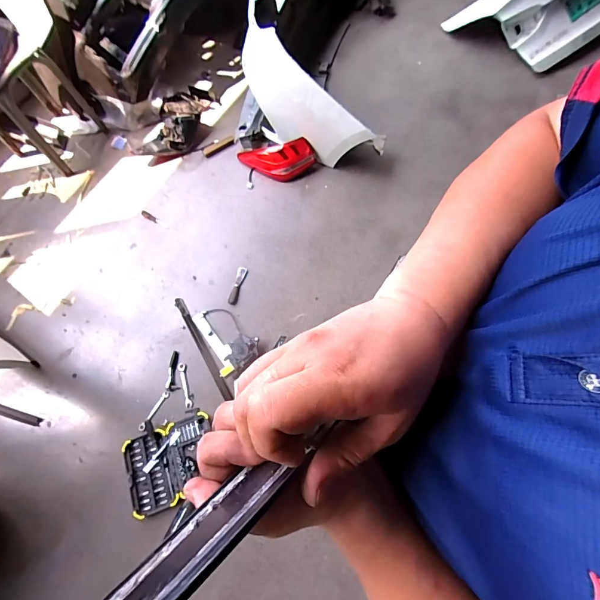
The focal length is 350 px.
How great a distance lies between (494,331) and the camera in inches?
8.36

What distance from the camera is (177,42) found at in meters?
1.62

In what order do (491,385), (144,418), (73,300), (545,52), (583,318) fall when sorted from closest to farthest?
(583,318), (491,385), (144,418), (73,300), (545,52)

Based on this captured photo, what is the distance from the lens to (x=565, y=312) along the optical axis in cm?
17.3

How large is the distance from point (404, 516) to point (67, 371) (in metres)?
1.51

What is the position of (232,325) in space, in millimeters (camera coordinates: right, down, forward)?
(-268, 101, 1394)

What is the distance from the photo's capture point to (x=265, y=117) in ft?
5.20

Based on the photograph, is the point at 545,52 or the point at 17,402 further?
the point at 545,52

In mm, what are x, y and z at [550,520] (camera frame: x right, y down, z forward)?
(111, 97, 155)

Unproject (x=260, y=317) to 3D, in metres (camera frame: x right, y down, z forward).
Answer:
(-0.162, 0.069, 1.423)

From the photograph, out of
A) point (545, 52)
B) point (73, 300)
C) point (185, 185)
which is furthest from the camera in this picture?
point (545, 52)

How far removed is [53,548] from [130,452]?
1.186 ft

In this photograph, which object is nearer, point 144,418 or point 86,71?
point 144,418

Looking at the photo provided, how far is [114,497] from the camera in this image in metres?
1.23

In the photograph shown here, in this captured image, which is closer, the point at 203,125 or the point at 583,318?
the point at 583,318

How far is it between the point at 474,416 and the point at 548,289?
0.277ft

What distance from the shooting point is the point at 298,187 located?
1.63 m

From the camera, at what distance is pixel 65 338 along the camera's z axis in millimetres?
1417

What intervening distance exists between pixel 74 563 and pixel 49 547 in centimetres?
11.2

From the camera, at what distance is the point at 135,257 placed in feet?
4.94

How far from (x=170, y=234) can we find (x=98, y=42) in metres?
0.85

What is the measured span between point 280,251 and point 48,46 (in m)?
1.34

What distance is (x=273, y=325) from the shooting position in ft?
4.71
